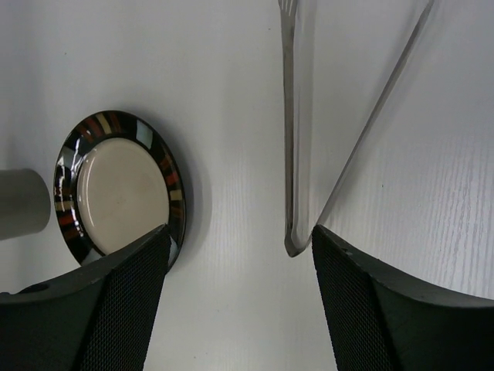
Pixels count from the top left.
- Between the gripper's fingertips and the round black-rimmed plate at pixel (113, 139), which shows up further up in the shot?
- In the shot, the round black-rimmed plate at pixel (113, 139) appears further up.
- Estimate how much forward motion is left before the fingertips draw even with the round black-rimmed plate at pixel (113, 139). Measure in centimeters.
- 20.7 centimeters forward.
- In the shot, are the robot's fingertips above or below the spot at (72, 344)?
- In the shot, the robot's fingertips are above the spot at (72, 344).
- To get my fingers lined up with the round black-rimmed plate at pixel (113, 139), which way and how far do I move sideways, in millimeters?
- Probably 161 millimeters left.
